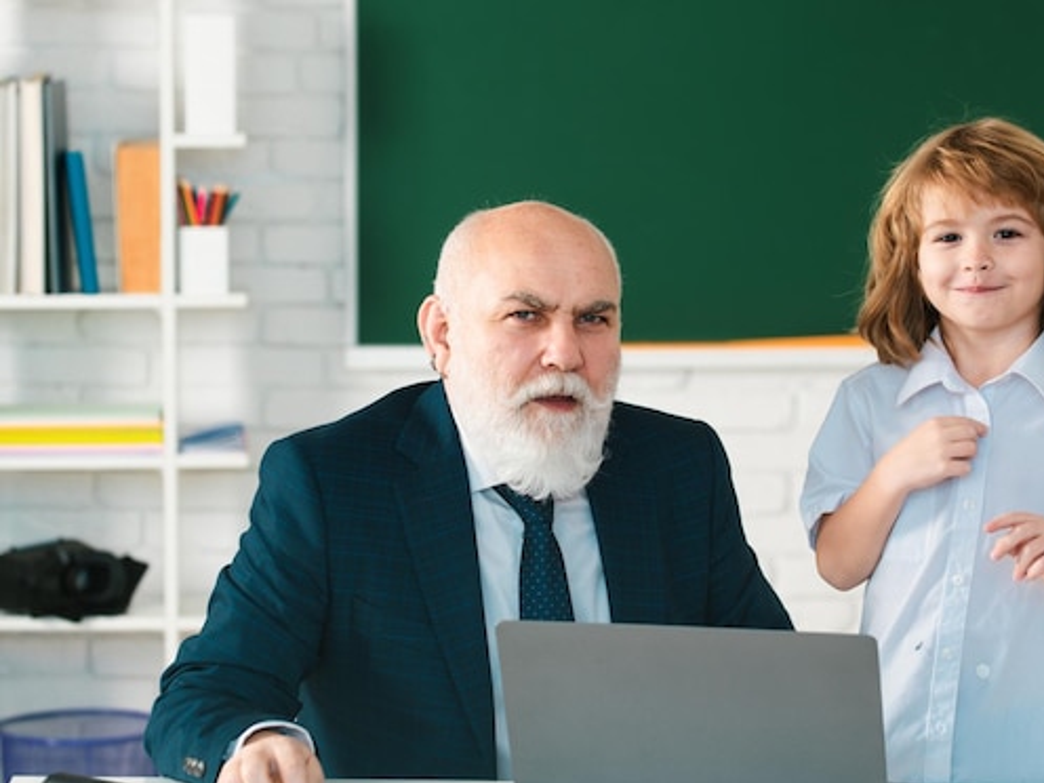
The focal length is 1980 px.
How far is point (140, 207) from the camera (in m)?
3.660
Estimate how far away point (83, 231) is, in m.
3.627
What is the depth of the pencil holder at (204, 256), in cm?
360.9
